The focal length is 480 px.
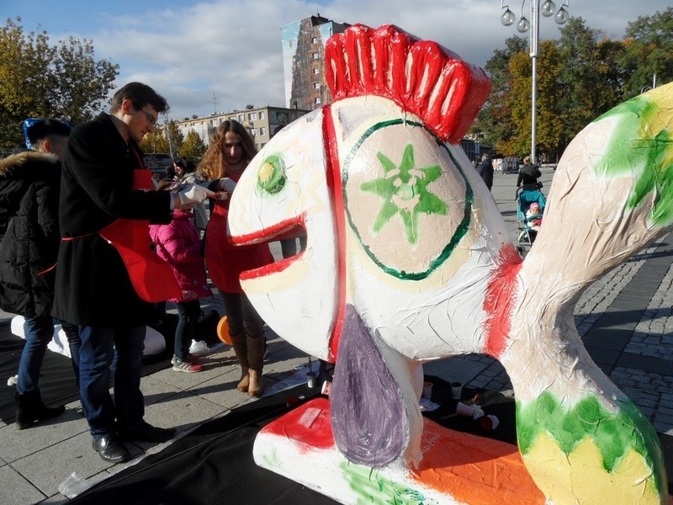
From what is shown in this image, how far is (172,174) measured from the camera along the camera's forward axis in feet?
18.9

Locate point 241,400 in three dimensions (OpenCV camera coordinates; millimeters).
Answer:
(-639, 988, 3232)

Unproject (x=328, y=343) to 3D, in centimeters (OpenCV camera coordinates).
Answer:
(-3, 36, 192)

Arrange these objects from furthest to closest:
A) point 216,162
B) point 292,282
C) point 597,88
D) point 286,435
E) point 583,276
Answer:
point 597,88 → point 216,162 → point 286,435 → point 292,282 → point 583,276

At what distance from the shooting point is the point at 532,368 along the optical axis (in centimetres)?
158

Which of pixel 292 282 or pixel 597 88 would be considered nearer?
pixel 292 282

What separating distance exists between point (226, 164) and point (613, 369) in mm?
3016

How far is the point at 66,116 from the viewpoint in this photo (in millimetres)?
17578

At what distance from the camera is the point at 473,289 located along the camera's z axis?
163 cm

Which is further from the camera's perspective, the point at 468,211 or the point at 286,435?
the point at 286,435

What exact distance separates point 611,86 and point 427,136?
39079 millimetres

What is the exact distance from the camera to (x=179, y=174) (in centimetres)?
504

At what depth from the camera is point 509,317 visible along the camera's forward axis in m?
1.61

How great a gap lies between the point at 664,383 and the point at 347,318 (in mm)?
2616

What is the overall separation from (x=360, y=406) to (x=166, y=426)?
1.65 meters

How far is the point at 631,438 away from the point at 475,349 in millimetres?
522

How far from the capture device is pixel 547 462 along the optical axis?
61.6 inches

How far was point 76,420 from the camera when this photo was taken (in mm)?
3047

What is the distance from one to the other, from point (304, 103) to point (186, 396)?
25.0ft

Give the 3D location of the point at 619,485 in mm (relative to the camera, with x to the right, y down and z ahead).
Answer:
(873, 717, 1489)

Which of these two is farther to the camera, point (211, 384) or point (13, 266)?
point (211, 384)

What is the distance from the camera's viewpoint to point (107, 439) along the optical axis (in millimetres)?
2562

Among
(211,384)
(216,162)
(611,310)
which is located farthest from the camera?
(611,310)
